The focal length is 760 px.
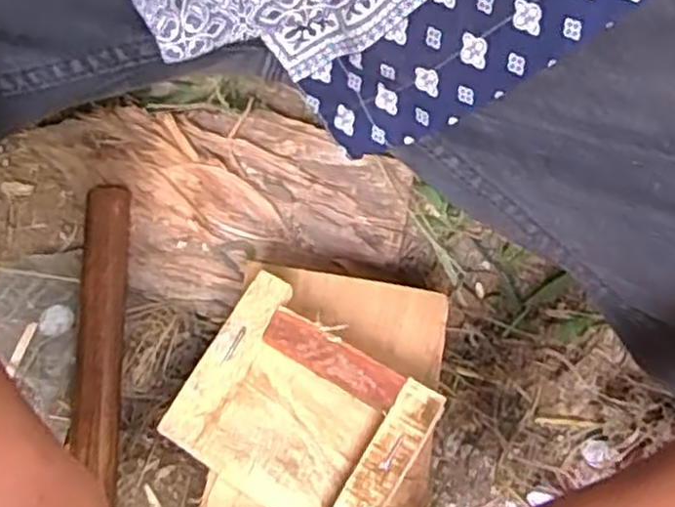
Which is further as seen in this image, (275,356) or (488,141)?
(275,356)

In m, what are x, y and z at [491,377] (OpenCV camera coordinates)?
(0.097, 0.078, 0.475)

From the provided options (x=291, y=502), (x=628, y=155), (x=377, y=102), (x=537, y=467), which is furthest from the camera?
(x=537, y=467)

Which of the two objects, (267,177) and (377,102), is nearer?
(377,102)

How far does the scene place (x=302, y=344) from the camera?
395 mm

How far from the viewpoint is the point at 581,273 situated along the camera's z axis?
329 mm

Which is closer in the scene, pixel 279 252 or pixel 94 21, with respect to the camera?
pixel 94 21

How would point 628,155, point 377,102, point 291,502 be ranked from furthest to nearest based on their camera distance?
point 291,502 > point 377,102 > point 628,155

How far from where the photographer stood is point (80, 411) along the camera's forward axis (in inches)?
17.32

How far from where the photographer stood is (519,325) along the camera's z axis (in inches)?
18.78

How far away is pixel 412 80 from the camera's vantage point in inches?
12.60

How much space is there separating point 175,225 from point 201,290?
47 millimetres

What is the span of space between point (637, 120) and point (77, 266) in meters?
0.355

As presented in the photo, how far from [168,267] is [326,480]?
179 mm

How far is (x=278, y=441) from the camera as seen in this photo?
399 millimetres

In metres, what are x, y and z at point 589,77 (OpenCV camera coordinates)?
(0.098, -0.068, 0.297)

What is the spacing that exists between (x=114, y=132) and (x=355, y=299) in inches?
7.95

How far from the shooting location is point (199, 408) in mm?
387

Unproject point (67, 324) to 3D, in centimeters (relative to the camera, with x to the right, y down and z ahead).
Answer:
(-17.0, 4.5, 47.8)

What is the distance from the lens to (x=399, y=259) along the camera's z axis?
0.496 metres

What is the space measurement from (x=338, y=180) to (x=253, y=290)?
12.6 cm

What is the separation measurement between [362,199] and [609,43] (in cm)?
23.2

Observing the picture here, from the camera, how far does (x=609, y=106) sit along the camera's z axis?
0.300 m
